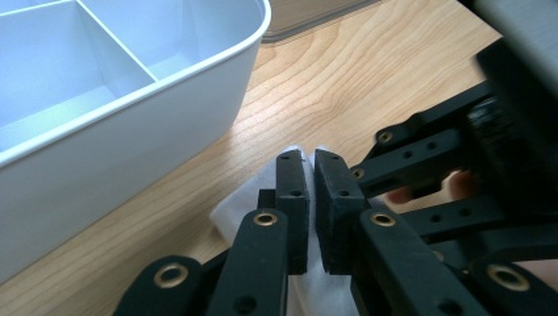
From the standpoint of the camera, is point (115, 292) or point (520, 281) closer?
point (520, 281)

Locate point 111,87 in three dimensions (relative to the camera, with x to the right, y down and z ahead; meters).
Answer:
(-0.144, -0.061, 0.244)

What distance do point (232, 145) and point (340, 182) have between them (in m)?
0.182

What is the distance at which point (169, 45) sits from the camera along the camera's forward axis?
27.7 centimetres

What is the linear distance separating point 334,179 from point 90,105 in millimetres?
240

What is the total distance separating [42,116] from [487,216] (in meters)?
0.305

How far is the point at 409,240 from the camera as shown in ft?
0.209

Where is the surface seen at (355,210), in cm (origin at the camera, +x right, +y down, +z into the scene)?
(2.1, 1.4, 7.9)

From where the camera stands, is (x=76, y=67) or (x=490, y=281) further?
(x=76, y=67)

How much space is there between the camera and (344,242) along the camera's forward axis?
0.267 ft

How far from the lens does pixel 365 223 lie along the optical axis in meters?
0.071

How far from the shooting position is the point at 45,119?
22.8 cm

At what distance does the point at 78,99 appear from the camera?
242 mm

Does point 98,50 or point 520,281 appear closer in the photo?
point 520,281

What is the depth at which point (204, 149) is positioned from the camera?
244 millimetres

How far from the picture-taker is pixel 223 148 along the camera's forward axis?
0.254 m
